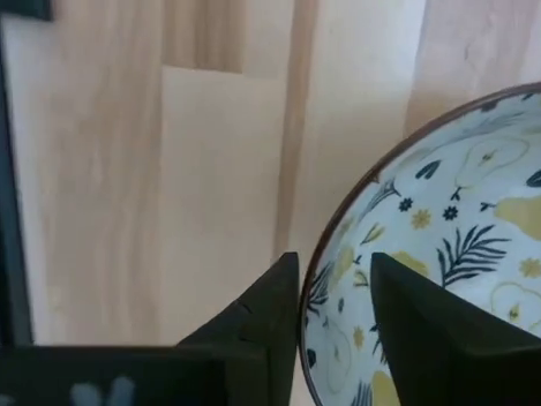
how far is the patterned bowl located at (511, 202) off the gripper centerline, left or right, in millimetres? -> 58 mm right
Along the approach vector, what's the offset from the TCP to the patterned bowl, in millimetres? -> Around 16 mm
